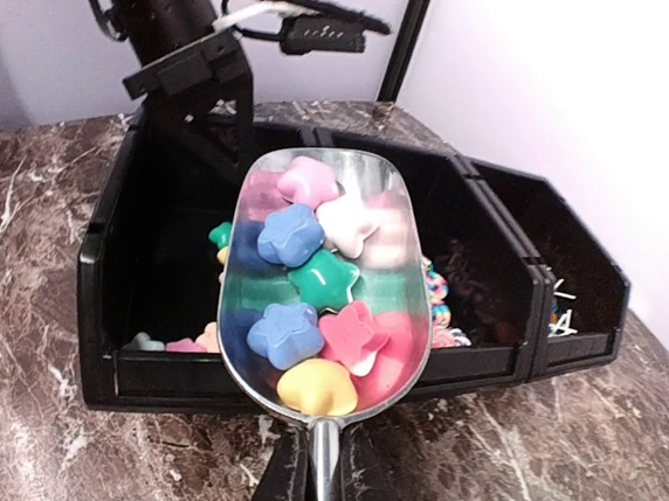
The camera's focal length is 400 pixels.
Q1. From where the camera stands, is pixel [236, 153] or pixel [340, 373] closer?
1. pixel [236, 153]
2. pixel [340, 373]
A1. 2

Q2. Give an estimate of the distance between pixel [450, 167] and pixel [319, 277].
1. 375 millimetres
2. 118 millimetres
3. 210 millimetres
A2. 3

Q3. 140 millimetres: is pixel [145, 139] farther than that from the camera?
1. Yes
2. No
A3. 1

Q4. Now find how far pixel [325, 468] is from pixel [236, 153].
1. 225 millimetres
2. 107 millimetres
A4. 1

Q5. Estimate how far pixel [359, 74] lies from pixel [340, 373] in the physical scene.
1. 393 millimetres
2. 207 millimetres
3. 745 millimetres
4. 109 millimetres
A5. 3

